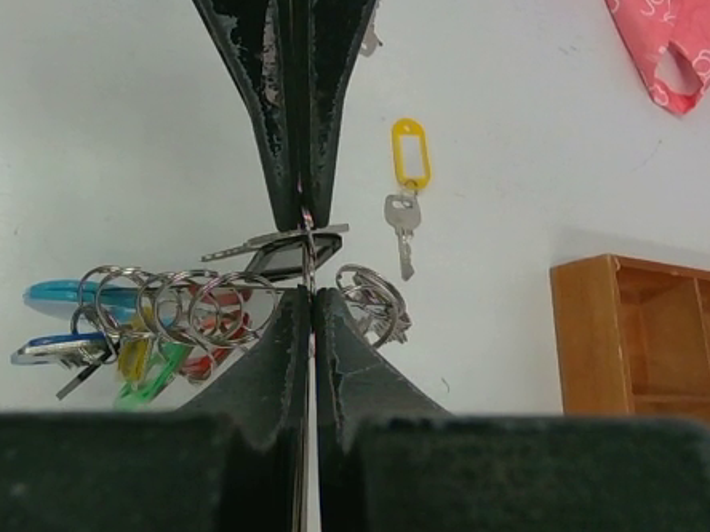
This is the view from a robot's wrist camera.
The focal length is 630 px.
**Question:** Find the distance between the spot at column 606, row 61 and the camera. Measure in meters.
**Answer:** 0.527 meters

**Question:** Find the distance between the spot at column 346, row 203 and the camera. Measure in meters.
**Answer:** 0.365 meters

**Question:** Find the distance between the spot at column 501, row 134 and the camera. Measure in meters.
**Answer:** 0.442 meters

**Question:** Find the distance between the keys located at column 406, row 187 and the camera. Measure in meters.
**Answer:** 0.386 meters

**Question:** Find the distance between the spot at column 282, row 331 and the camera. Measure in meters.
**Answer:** 0.112 meters

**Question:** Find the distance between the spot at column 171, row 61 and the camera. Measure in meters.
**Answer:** 0.327 meters

